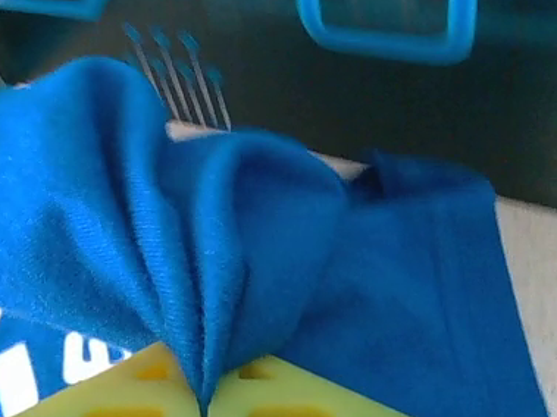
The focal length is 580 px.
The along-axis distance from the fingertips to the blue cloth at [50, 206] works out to 7 mm.
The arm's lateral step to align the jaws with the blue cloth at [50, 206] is 24 mm to the left.
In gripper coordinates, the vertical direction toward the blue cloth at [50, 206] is up.
